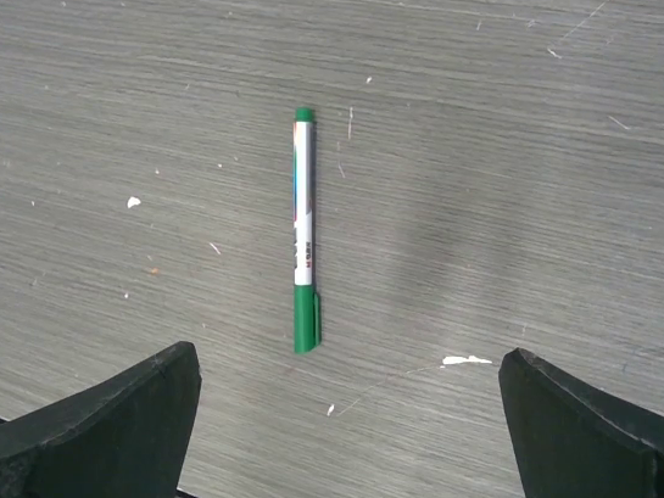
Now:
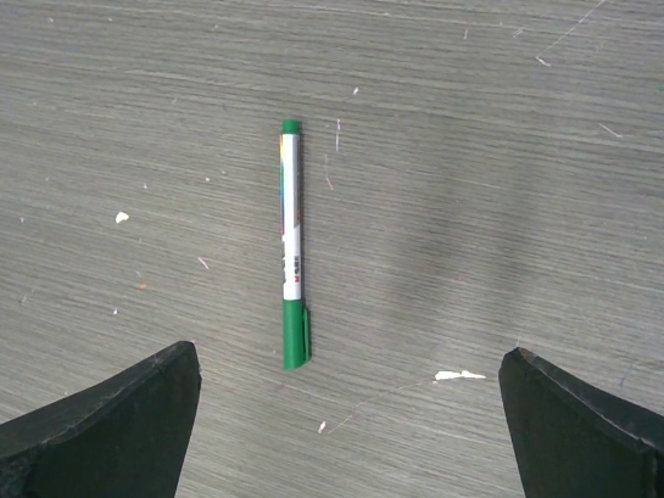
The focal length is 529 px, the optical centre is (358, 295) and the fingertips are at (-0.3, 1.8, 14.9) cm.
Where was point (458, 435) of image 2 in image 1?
[464, 418]
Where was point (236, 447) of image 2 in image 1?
[246, 429]
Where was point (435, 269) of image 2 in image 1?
[444, 256]
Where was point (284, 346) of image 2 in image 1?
[294, 331]
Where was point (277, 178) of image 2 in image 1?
[289, 165]
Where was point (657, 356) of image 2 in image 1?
[659, 343]
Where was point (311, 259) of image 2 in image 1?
[322, 246]
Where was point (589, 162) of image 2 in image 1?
[597, 153]
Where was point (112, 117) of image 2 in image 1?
[125, 102]
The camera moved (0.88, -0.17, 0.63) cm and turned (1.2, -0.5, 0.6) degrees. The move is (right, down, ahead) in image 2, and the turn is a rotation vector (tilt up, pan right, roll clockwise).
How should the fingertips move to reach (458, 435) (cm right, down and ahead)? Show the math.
Same point in image 1: (464, 418)
Lens distortion: small
Corrected for the turn = (464, 418) rotated by (-1.2, 0.5, -0.6) degrees = (471, 429)
Shift in x = 471 - 458 = 13 px
Pixels from centre = 471 - 358 = 113 px
Depth = (focal length · move right - pixels from centre · move ahead) / shift = (529 · 0.88 - 113 · 0.63) / 13 = (465.52 - 71.19) / 13 = 394.33 / 13 = 30.3 cm
Right of the camera = (x - centre x) · depth / focal length = (458 - 358) · 30.3 / 529 = 5.7 cm
Down from the camera = (y - centre y) · depth / focal length = (435 - 295) · 30.3 / 529 = 8.0 cm
Offset = (right, down, depth) - fingertips = (5.7, 8.0, 30.3) - (-0.3, 1.8, 14.9) = (6.0, 6.2, 15.4) cm
Is that point where the fingertips would close? no
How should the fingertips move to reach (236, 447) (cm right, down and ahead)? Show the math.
Same point in image 1: (246, 429)
Lens distortion: small
Corrected for the turn = (246, 429) rotated by (-1.2, 0.5, -0.6) degrees = (252, 442)
Shift in x = 252 - 236 = 16 px
Pixels from centre = 252 - 358 = -106 px
Depth = (focal length · move right - pixels from centre · move ahead) / shift = (529 · 0.88 - (-106) · 0.63) / 16 = (465.52 - (-66.78)) / 16 = 532.3 / 16 = 33.3 cm
Right of the camera = (x - centre x) · depth / focal length = (236 - 358) · 33.3 / 529 = -7.7 cm
Down from the camera = (y - centre y) · depth / focal length = (447 - 295) · 33.3 / 529 = 9.6 cm
Offset = (right, down, depth) - fingertips = (-7.7, 9.6, 33.3) - (-0.3, 1.8, 14.9) = (-7.4, 7.8, 18.4) cm
Is that point where the fingertips would close? no
